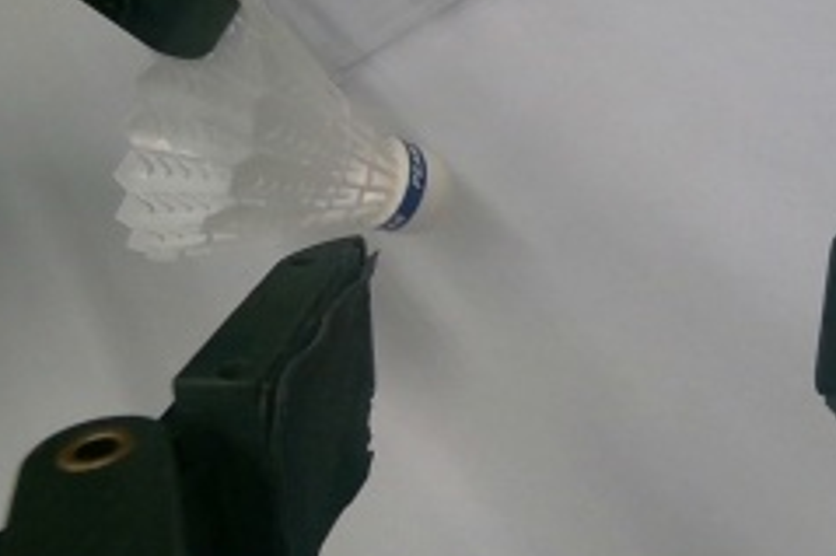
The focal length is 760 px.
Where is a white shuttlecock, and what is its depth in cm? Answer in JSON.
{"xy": [253, 162], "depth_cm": 17.6}
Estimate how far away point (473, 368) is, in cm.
23.5
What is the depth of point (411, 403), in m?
0.23
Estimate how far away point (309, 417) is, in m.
0.07
